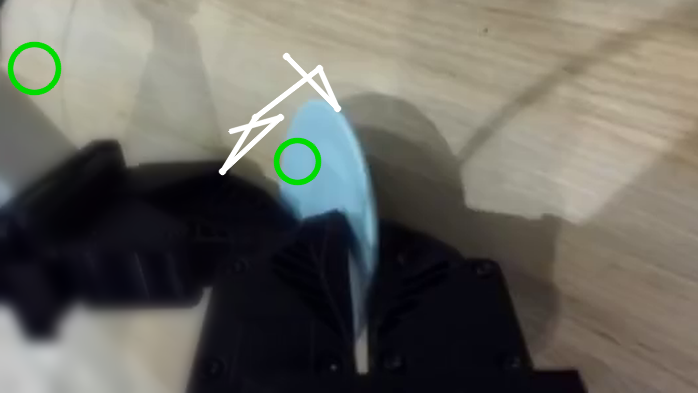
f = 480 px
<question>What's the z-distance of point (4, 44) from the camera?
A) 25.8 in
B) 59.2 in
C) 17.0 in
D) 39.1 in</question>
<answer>C</answer>
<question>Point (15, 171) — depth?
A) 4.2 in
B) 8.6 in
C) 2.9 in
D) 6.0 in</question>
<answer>B</answer>
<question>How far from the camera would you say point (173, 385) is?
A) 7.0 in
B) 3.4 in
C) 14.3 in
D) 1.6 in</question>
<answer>C</answer>
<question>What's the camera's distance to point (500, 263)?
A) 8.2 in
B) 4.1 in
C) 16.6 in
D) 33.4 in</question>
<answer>A</answer>
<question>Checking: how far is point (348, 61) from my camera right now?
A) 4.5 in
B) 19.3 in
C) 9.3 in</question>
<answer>C</answer>
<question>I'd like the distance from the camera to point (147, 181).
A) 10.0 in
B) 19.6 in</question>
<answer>A</answer>
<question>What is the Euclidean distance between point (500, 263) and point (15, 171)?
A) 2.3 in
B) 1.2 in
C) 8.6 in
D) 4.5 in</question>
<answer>C</answer>
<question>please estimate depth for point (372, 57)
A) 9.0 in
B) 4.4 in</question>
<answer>A</answer>
